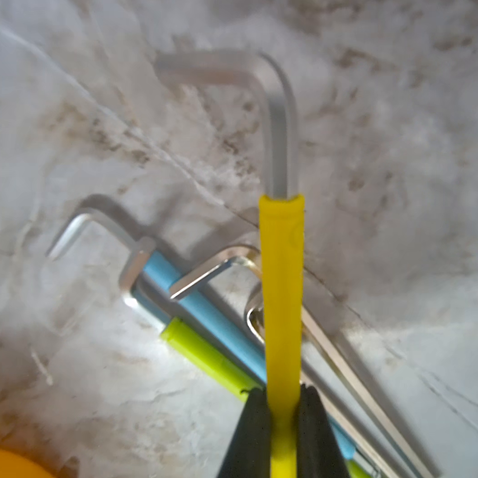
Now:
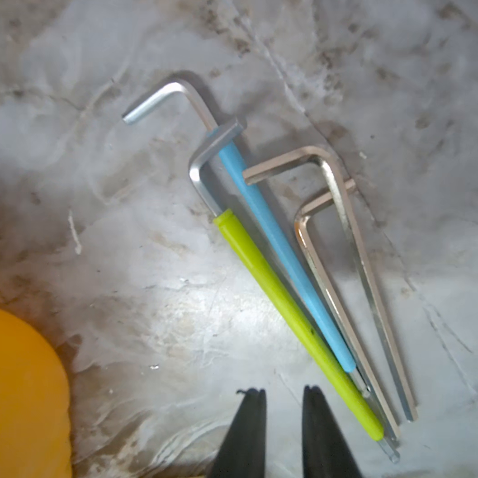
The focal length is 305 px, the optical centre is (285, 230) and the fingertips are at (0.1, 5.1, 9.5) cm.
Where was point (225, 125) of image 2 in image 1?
[140, 242]
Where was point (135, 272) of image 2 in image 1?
[107, 391]
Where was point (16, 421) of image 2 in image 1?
out of view
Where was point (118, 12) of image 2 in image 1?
[15, 157]
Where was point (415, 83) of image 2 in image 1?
[335, 144]
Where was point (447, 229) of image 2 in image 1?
[419, 288]
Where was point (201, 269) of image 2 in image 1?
[169, 378]
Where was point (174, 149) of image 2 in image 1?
[106, 271]
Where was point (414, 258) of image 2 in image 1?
[390, 326]
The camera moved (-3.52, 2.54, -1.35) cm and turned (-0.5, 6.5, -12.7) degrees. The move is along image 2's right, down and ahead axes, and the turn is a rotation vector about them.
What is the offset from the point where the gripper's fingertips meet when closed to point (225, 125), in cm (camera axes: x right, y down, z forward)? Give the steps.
In image 1: (140, 242)
Lens distortion: small
Without the rotation = (140, 242) rotated by (0.5, -6.5, 12.7) degrees = (96, 202)
Parallax in x = 96 - 225 = -129 px
Pixels from centre = 96 - 285 = -189 px
Depth = (focal length * move right - pixels from centre * move ahead) / parallax = (305 * (-3.52) - (-189) * (-1.35)) / (-129) = (-1073.6 - 255.15) / (-129) = -1328.75 / (-129) = 10.3 cm
Right of the camera ≈ -2.0 cm
Down from the camera ≈ -3.3 cm
Offset = (right, down, depth) - fingertips = (-2.0, -3.3, 10.3) - (0.1, 5.1, 9.5) = (-2.1, -8.4, 0.8) cm
Between the fingers? no
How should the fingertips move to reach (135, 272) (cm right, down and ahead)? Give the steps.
In image 1: (107, 391)
Lens distortion: small
Without the rotation = (107, 391) rotated by (0.5, -6.5, 12.7) degrees = (24, 351)
Parallax in x = 24 - 135 = -111 px
Pixels from centre = 24 - 285 = -261 px
Depth = (focal length * move right - pixels from centre * move ahead) / parallax = (305 * (-3.52) - (-261) * (-1.35)) / (-111) = (-1073.6 - 352.35) / (-111) = -1425.95 / (-111) = 12.8 cm
Right of the camera = (x - centre x) * depth / focal length = (135 - 285) * 12.8 / 305 = -6.3 cm
Down from the camera = (y - centre y) * depth / focal length = (272 - 230) * 12.8 / 305 = 1.8 cm
Offset = (right, down, depth) - fingertips = (-6.3, 1.8, 12.8) - (0.1, 5.1, 9.5) = (-6.4, -3.3, 3.3) cm
Between the fingers? no
